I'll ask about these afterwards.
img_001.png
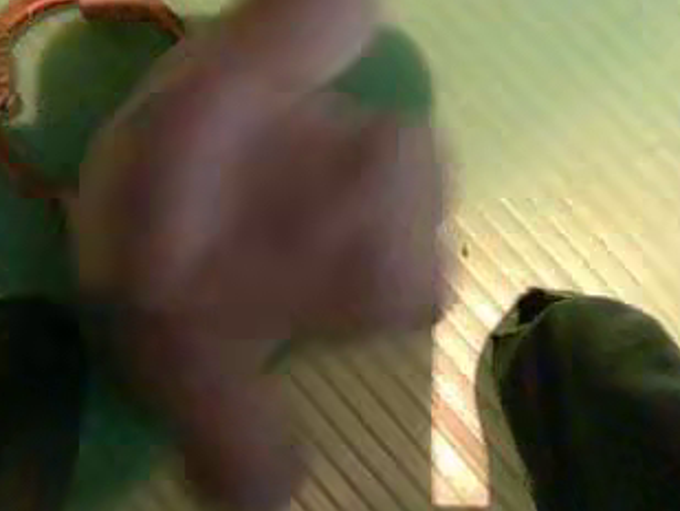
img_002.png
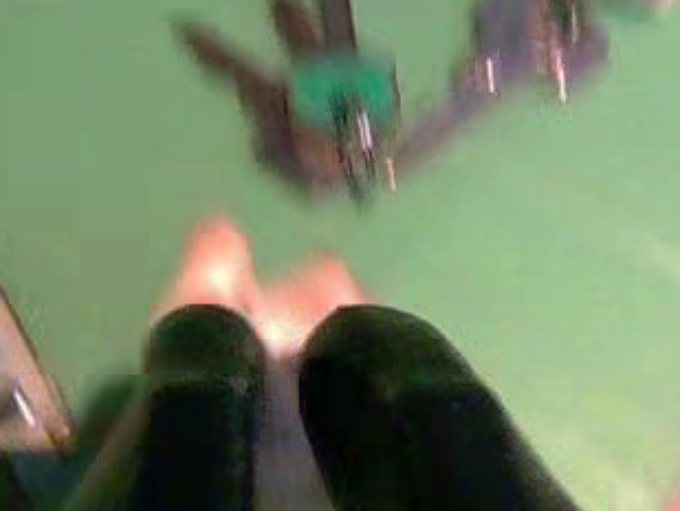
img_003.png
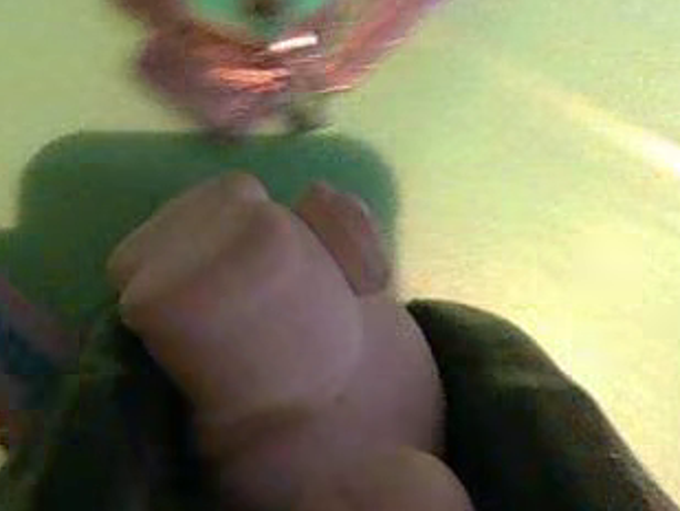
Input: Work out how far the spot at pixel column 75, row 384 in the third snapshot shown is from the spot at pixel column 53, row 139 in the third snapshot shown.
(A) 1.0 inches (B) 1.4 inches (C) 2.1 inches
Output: C
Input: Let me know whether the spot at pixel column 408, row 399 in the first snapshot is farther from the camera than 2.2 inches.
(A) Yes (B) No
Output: A
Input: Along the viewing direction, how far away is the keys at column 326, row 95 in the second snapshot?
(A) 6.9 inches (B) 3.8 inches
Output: A
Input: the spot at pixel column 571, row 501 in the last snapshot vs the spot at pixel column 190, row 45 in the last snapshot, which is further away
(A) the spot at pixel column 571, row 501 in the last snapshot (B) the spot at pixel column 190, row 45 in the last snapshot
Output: B
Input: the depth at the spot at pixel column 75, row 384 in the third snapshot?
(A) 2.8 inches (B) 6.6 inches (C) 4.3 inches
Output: A
